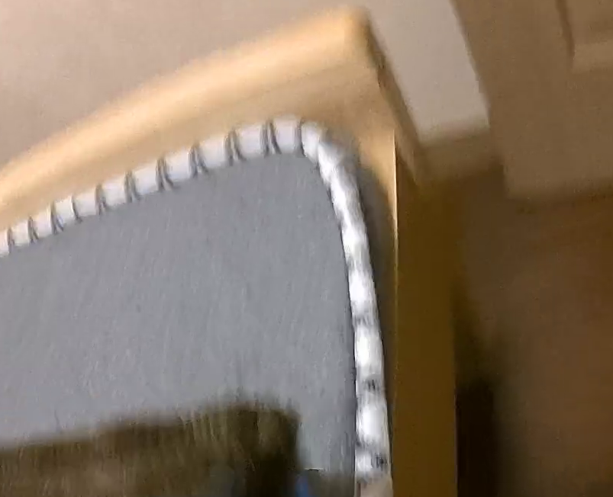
(1) For the spot at (487,218) and the spot at (248,391), which is farther from the camera?
Solution: spot at (487,218)
(2) What is the Euclidean distance between the spot at (248,391) and the spot at (592,166)? Give it in inches.
Solution: 31.9
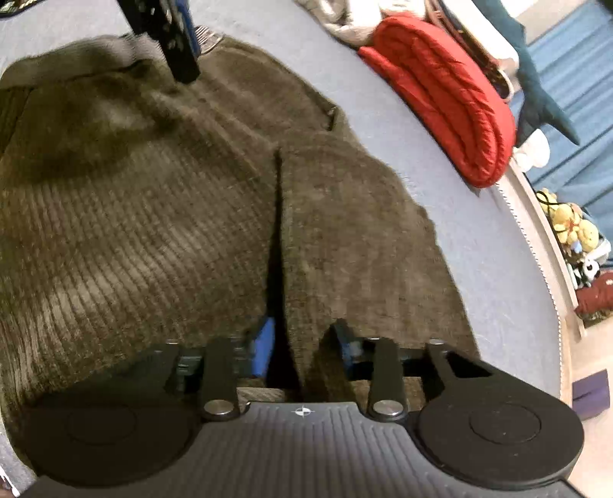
(3) For the spot at (142,149) and the spot at (454,123), which is farther from the camera?
Solution: spot at (454,123)
(4) What is the Euclidean distance between the spot at (454,123) and the spot at (411,163)? Give it in inches.
Solution: 13.2
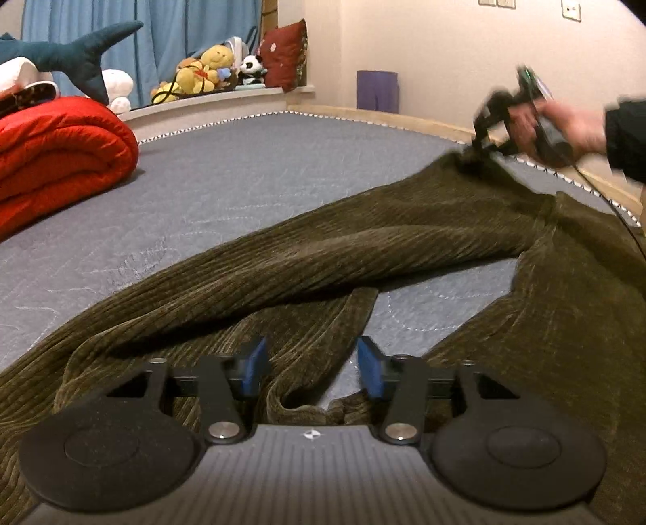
(5) For the spot at (255,146) and the spot at (506,87), which is farther from the camera?
Solution: spot at (506,87)
(6) What is the Euclidean distance between the spot at (215,99) and the spot at (506,87)? Give it in inches.
Solution: 49.8
